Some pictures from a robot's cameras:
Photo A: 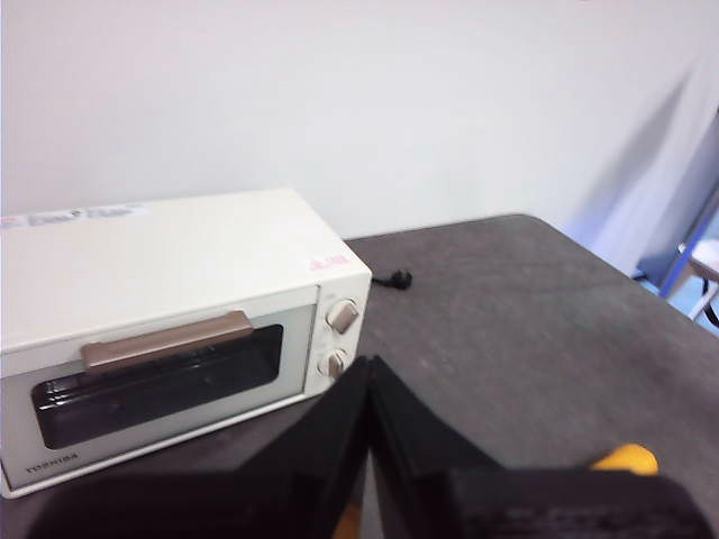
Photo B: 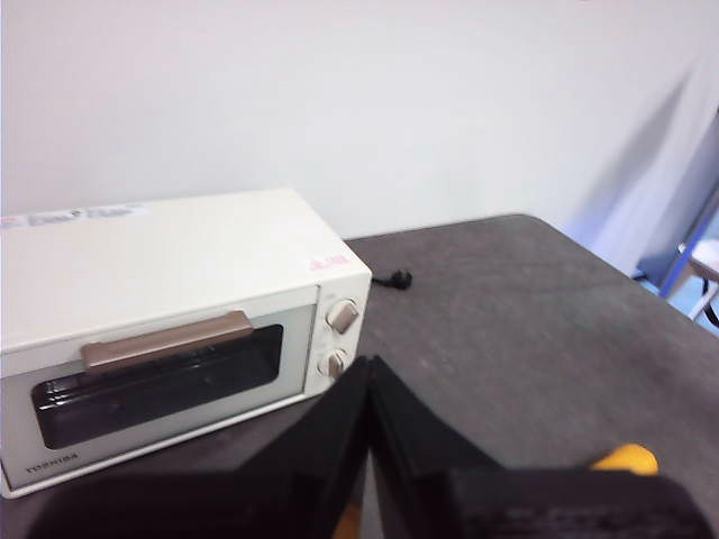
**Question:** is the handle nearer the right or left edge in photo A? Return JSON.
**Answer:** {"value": "left"}

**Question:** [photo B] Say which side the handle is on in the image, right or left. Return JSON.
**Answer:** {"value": "left"}

